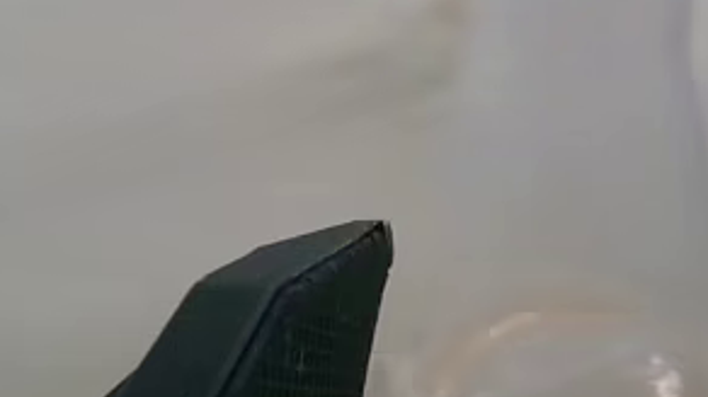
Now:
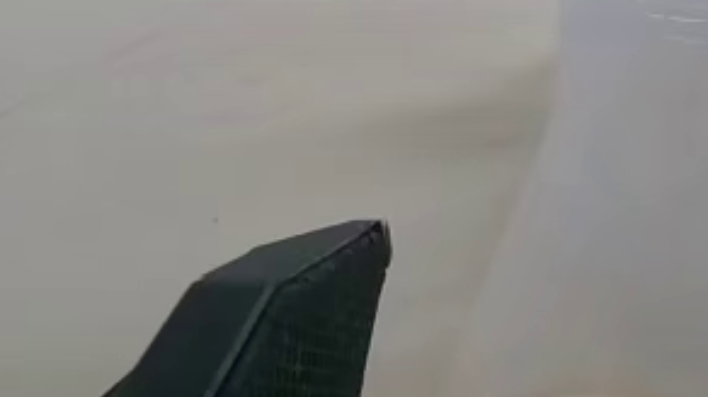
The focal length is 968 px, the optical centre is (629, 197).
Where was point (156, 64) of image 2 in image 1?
[22, 44]
